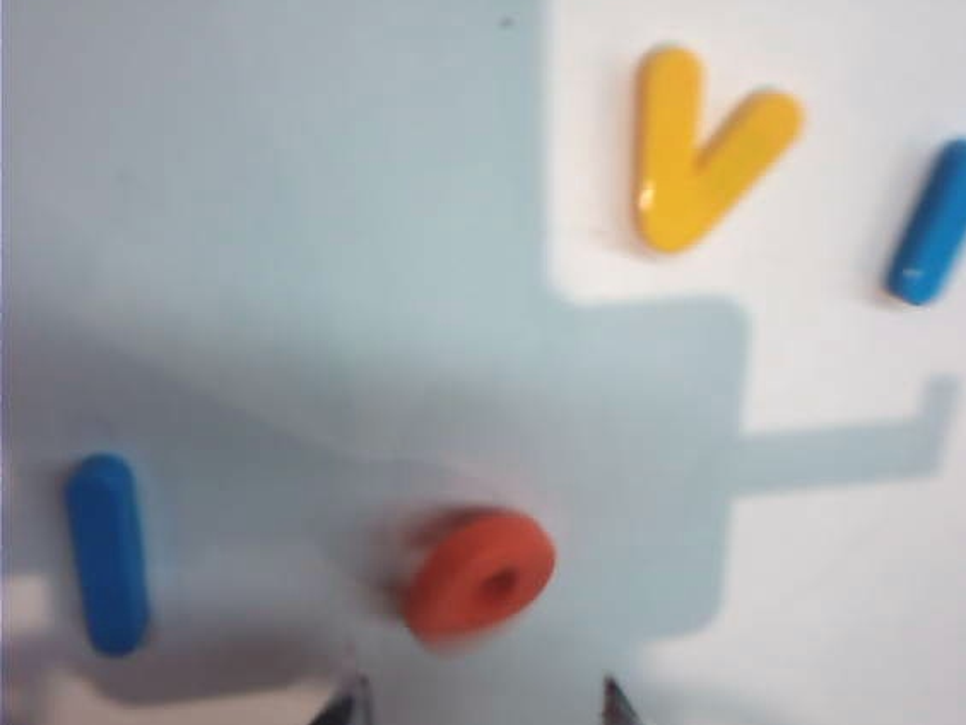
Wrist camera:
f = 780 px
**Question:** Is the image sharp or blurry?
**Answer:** The image is rather blurry and soft.

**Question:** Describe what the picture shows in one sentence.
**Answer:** A close view from above of colourful plastic pieces, including a yellow V shape, blue bars and a red ring-like piece, on a white surface with a pale blue-grey pattern or shadow, with gripper tips at the bottom edge.

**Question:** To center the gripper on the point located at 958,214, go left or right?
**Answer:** Right.

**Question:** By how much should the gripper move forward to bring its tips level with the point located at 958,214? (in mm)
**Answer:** Approximately 48 millimetres.

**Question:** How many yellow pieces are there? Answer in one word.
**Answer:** One

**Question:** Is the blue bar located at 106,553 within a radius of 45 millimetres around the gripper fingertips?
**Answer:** Nope.

